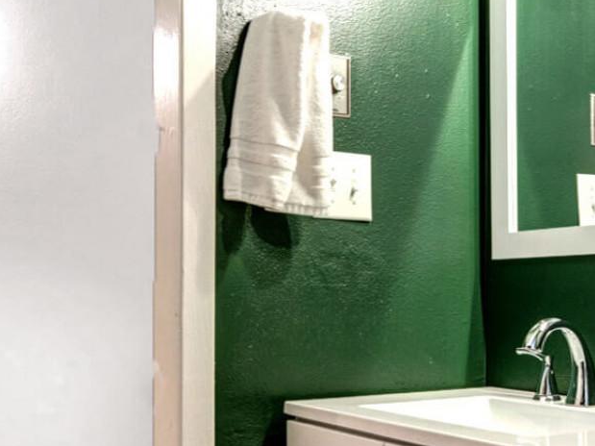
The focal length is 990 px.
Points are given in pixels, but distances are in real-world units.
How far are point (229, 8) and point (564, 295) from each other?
2.64 feet

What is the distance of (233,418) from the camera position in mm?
1797

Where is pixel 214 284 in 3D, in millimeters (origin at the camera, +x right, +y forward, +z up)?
(-139, 1793, -108)

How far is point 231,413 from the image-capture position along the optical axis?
1.80 m

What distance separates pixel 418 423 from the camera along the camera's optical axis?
1430 mm

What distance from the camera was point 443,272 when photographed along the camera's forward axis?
200cm

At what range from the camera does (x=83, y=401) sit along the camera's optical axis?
11.2 feet

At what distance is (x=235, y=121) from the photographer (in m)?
1.80

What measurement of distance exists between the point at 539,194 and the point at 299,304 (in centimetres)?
51

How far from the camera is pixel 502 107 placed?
78.7 inches

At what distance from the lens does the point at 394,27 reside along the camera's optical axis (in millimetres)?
1983

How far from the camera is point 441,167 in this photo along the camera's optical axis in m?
2.01

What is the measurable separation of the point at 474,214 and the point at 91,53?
1847 millimetres

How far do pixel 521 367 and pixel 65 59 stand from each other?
2077mm

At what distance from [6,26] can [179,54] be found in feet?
5.75

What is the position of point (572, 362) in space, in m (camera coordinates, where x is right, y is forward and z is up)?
(0.49, 1.74, -0.25)

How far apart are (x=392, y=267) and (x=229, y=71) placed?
0.48 metres

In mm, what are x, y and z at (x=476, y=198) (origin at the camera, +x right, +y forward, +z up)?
(372, 2050, 52)
